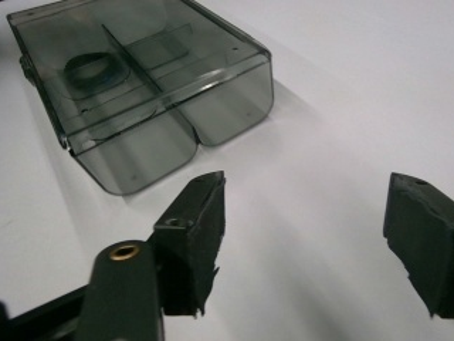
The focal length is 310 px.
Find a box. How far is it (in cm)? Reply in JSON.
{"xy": [145, 78], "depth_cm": 24.9}
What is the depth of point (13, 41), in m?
0.331
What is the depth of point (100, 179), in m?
0.164
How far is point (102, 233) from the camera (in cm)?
17.2
